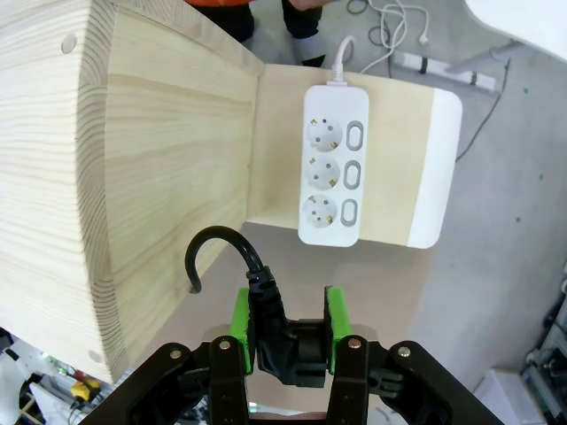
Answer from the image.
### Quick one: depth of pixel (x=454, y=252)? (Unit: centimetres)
around 135.4 centimetres

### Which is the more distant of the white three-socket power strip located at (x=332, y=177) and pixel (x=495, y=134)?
pixel (x=495, y=134)

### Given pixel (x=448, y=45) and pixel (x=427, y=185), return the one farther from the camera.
pixel (x=448, y=45)

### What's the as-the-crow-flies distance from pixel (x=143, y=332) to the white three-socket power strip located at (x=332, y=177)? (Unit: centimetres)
around 24.5 centimetres

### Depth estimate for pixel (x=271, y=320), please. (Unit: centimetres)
around 13.3 centimetres

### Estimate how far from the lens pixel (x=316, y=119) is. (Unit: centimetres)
around 32.6 centimetres

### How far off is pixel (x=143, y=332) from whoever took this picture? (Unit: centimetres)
around 16.9 centimetres

